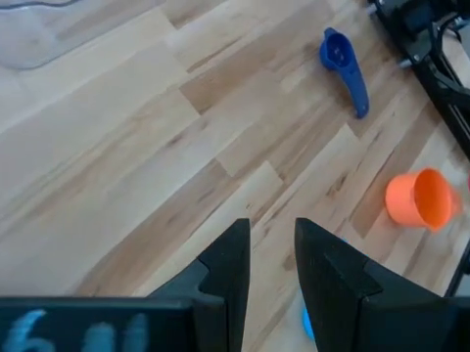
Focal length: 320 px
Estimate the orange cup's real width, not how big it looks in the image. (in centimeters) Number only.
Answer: 9.1
